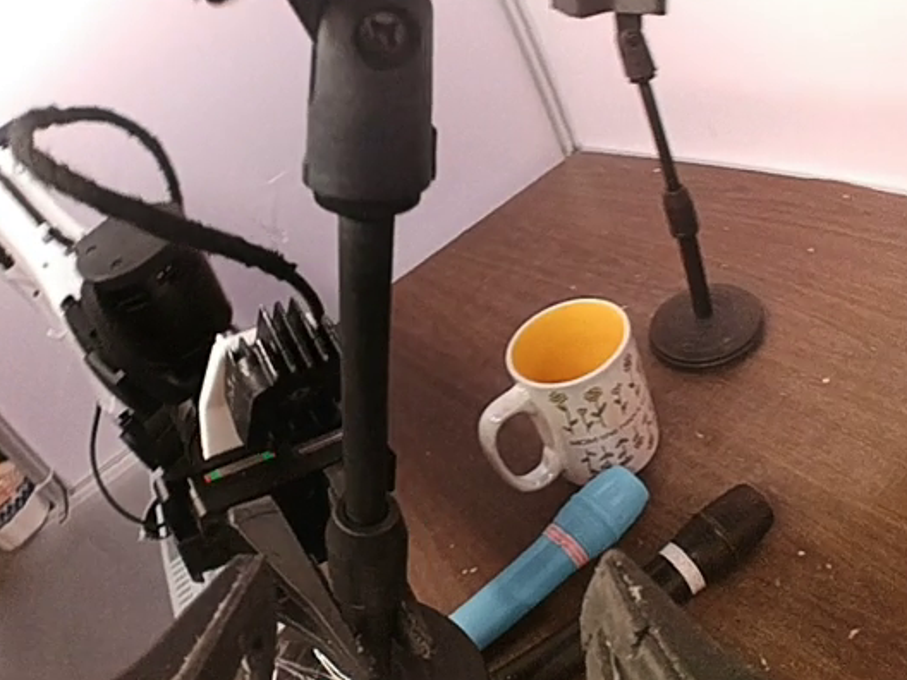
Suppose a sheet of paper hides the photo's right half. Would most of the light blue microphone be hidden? yes
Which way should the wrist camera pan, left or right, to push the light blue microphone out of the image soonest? left
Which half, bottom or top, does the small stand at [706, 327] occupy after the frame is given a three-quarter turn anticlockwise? bottom
